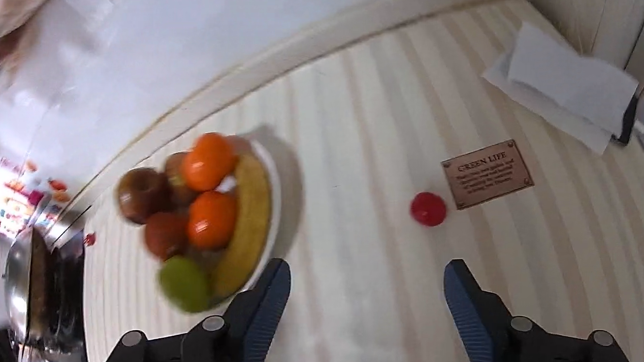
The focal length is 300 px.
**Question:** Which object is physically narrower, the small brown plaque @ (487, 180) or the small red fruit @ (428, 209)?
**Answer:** the small red fruit

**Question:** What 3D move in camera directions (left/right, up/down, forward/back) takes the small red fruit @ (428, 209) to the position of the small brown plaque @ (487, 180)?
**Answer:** right by 5.7 centimetres / up by 2.4 centimetres / forward by 1.2 centimetres

